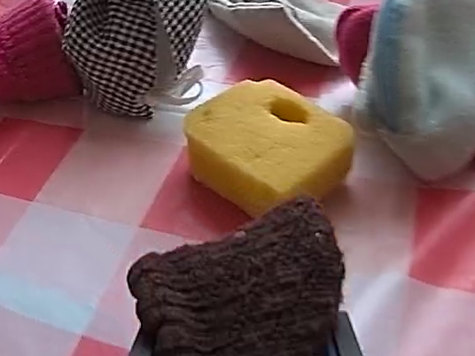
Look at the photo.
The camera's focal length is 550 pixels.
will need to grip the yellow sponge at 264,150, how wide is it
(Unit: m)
approx. 0.072 m
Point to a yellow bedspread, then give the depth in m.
not in this picture
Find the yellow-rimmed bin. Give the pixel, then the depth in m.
not visible
